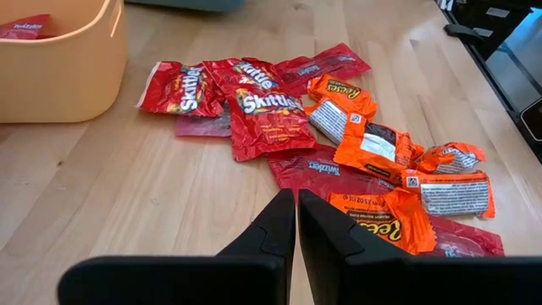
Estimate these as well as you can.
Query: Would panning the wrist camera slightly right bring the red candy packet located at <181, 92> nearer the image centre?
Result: No
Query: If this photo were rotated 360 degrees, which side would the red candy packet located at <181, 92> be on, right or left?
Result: Left
